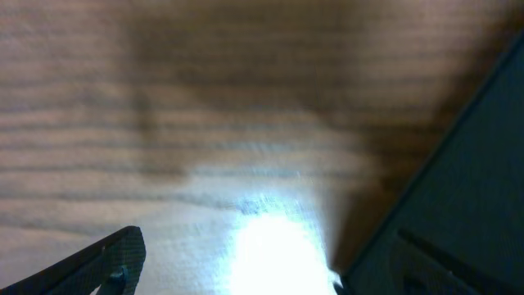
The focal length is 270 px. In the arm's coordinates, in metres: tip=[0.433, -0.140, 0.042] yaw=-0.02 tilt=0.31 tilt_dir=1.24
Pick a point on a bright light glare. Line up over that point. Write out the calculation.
Bright light glare: pixel (279, 263)
Going straight down, the gripper lands at: (253, 195)
Error right in the image ~ 0.015 m
Error up in the image ~ -0.042 m
Image right, in the arm's axes = (cos(yaw), sin(yaw)) = (cos(-0.02), sin(-0.02)) = (1.000, -0.020)
Image up, in the arm's axes = (-sin(yaw), cos(yaw)) = (0.020, 1.000)
Move = error right * image right + error up * image up = 0.015 * (1.000, -0.020) + (-0.042) * (0.020, 1.000) = (0.014, -0.042) m
Goal = tip + move = (0.433, -0.140) + (0.014, -0.042) = (0.447, -0.182) m
Distance to move = sqrt(0.014**2 + (-0.042)**2) = 0.044 m
Lined up already (within 0.02 m)? 0.044 >= 0.02, so no
